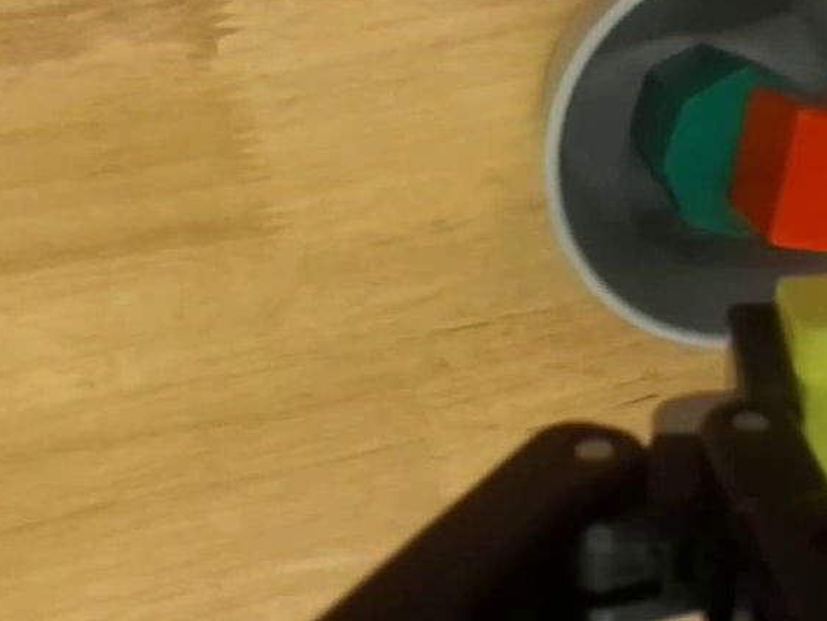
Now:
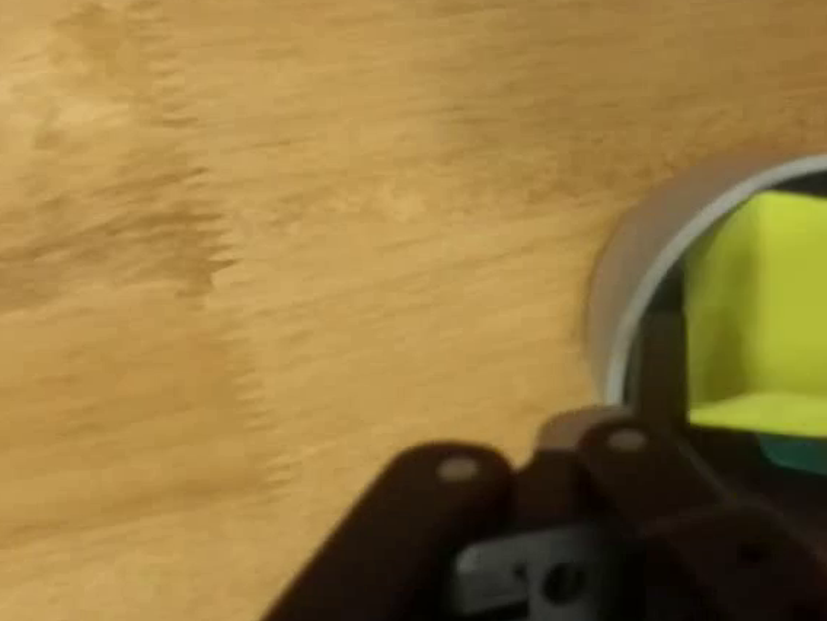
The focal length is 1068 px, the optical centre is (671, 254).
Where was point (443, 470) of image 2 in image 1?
on the gripper
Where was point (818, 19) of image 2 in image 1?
out of view
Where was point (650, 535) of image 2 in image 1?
on the gripper
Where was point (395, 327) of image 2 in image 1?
[377, 96]
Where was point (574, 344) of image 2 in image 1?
[531, 122]
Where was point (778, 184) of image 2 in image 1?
out of view
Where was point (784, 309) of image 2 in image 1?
moved
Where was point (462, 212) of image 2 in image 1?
out of view
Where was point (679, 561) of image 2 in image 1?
on the gripper
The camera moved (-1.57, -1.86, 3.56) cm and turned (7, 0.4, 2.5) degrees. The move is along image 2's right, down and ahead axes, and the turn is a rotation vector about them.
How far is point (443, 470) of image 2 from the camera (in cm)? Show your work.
Same point in image 1: it moves with the camera, so can't triangulate
Estimated depth: about 11.4 cm
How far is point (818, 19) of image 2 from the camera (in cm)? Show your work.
Same point in image 1: out of view, so can't triangulate
Estimated depth: about 23.7 cm
